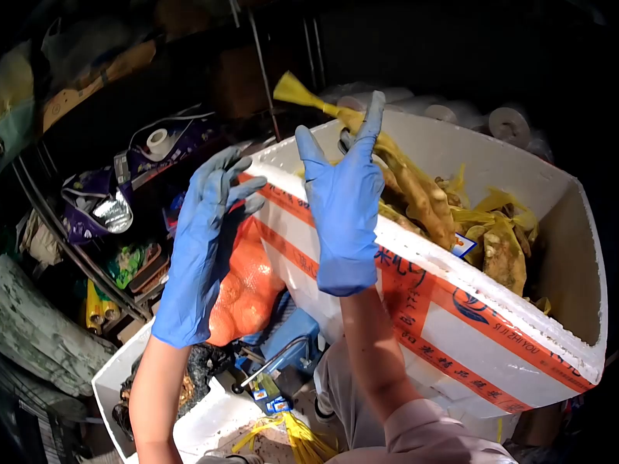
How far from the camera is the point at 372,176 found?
0.193 meters

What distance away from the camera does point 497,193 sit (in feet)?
0.974

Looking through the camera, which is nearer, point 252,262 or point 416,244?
point 416,244

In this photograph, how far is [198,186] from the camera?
201 millimetres

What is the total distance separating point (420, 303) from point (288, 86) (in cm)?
27.2

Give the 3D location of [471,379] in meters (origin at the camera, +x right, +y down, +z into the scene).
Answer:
(0.206, 0.187, 0.205)

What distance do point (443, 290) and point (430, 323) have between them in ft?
0.210

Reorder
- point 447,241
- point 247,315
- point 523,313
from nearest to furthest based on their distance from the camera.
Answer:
1. point 523,313
2. point 447,241
3. point 247,315

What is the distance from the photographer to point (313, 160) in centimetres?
19.2

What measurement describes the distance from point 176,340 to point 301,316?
58.5cm

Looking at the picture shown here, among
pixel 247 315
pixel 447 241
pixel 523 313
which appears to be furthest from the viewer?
pixel 247 315

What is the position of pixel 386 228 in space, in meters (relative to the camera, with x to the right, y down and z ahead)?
(0.076, -0.004, 0.225)

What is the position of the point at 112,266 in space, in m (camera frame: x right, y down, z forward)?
(-0.969, 0.161, 0.855)

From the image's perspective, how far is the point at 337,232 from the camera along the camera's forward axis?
18.5 centimetres

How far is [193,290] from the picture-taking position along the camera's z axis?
0.179 metres

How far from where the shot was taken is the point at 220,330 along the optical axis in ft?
2.121

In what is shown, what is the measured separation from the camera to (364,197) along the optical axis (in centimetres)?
18.6

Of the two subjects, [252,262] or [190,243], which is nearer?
[190,243]

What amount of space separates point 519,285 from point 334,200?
0.280 metres

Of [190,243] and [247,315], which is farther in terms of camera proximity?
[247,315]

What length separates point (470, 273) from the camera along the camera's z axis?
16.9 centimetres

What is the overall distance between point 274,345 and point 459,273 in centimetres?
63.2

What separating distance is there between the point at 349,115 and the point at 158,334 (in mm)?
289
